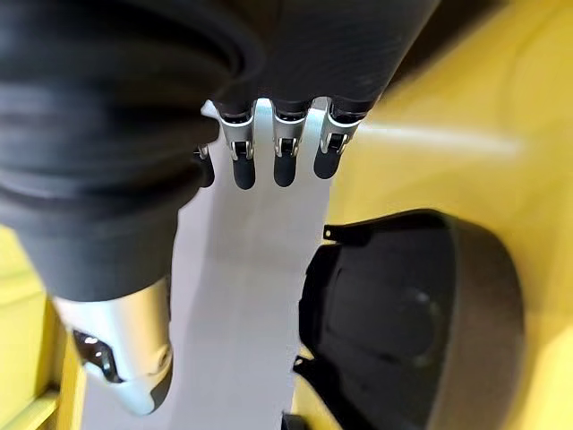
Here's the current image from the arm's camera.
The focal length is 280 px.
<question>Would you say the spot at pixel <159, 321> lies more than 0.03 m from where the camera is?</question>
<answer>Yes</answer>
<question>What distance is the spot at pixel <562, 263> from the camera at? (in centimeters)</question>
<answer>12.6 cm</answer>
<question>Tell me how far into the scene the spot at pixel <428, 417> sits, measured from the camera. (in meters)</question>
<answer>0.165 m</answer>
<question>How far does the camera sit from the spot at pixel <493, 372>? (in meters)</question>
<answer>0.129 m</answer>
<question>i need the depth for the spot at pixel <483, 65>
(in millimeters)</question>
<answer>181 mm</answer>
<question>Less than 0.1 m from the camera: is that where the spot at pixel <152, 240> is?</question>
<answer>Yes</answer>
